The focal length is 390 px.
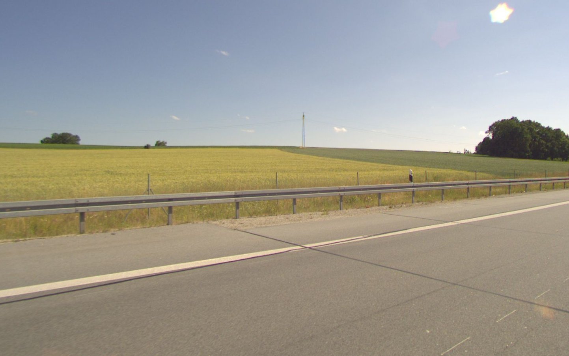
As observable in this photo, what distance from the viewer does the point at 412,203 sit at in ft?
49.7

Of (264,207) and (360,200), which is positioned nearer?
(264,207)

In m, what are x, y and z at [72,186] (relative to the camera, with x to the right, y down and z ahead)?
(-12.04, 0.44, 23.25)

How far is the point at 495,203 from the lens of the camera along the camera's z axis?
14.4 meters

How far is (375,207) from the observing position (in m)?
14.2

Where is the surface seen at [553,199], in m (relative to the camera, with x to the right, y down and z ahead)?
(11.26, 0.89, 15.68)

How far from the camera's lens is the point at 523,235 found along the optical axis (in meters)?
8.02

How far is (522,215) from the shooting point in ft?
36.2

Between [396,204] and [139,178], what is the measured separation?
1997 centimetres

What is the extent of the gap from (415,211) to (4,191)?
20.5 metres

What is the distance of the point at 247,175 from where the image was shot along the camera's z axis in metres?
32.6

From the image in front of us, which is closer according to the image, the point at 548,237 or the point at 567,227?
the point at 548,237

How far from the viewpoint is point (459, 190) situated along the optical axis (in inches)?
824

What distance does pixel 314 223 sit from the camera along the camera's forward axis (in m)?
9.82

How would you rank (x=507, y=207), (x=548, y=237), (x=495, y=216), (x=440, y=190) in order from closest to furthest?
(x=548, y=237)
(x=495, y=216)
(x=507, y=207)
(x=440, y=190)

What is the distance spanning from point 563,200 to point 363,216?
1028cm

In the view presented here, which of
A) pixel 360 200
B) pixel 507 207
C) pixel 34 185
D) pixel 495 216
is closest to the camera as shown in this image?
pixel 495 216

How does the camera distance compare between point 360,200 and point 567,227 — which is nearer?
point 567,227

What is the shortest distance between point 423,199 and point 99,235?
1340 centimetres

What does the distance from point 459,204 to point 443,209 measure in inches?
75.8

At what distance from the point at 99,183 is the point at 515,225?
2287 centimetres

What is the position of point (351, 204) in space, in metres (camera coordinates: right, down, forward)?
(2.63, 1.00, 15.17)

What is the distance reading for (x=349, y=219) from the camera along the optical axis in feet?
34.2
